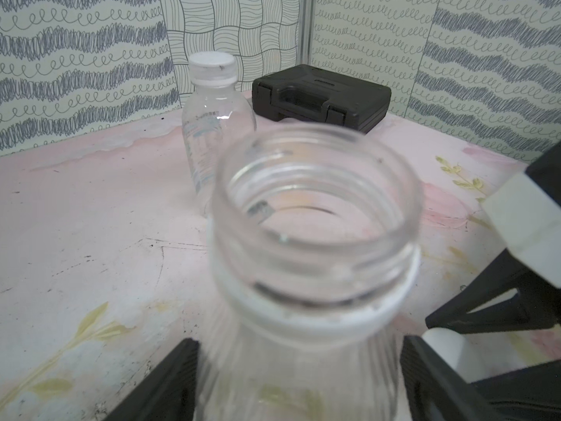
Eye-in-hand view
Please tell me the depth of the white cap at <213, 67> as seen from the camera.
22.0 cm.

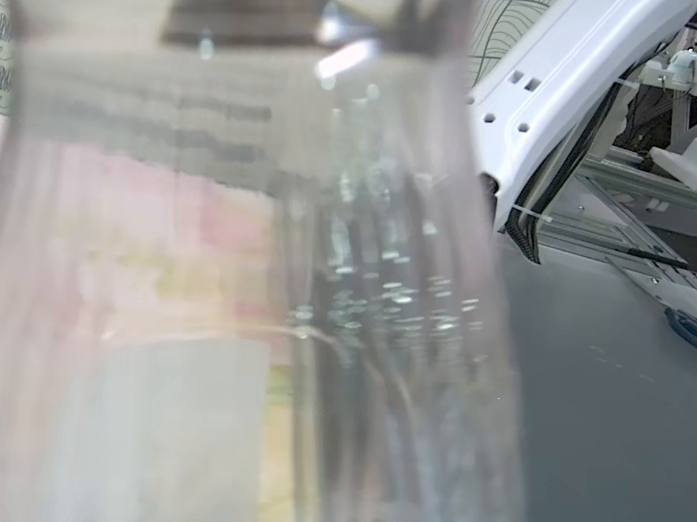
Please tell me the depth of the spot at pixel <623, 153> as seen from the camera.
121.0 cm.

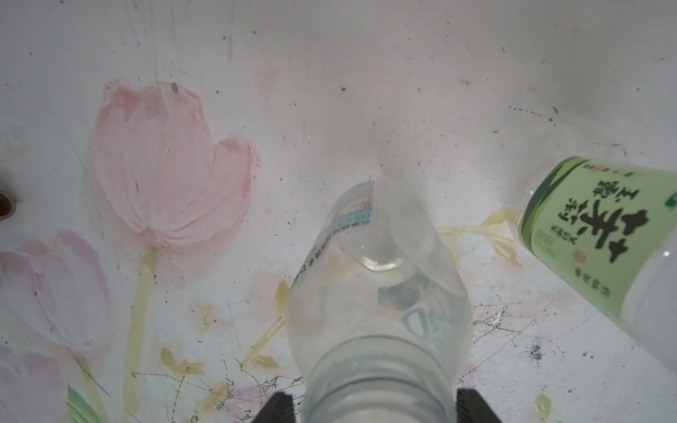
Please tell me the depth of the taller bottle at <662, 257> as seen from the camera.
9.0 cm.

